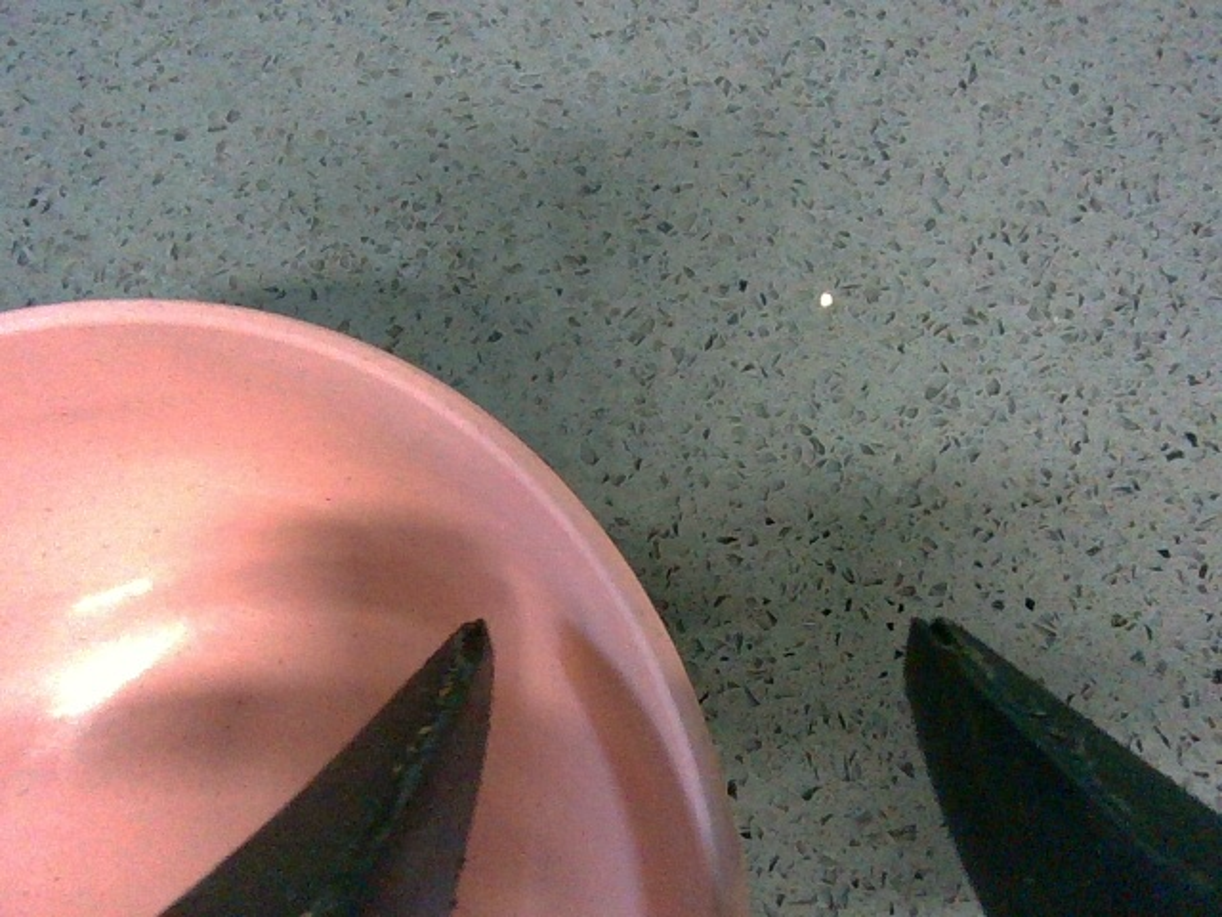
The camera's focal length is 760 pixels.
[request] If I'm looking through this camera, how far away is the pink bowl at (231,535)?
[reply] Estimated at 5 inches.
